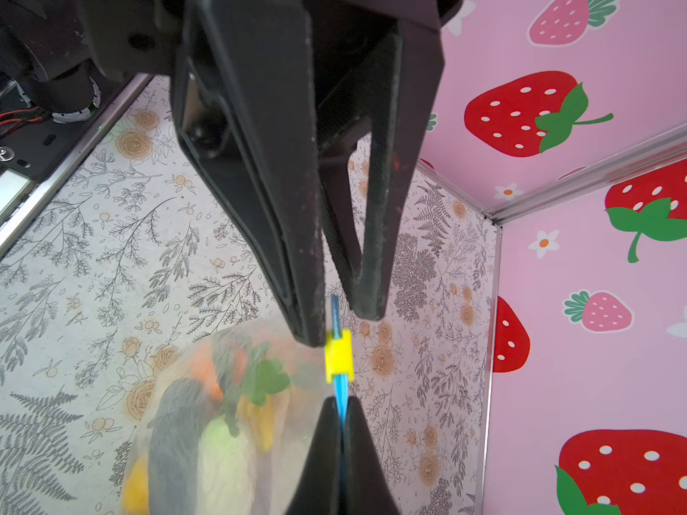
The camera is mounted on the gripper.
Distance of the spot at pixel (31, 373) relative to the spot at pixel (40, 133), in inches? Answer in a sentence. The distance from the spot at pixel (40, 133) to the spot at pixel (31, 373) is 9.5 inches.
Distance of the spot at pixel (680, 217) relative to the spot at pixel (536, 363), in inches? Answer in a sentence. The distance from the spot at pixel (536, 363) to the spot at pixel (680, 217) is 12.0 inches.
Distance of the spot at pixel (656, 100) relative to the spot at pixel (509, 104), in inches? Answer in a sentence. The distance from the spot at pixel (509, 104) to the spot at pixel (656, 100) is 7.9 inches.
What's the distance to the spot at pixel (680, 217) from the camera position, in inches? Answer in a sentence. The camera sees the spot at pixel (680, 217) at a depth of 17.5 inches.
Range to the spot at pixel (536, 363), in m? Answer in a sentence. The distance between the lens and the spot at pixel (536, 363) is 0.539 metres.
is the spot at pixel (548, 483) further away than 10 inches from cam Yep.
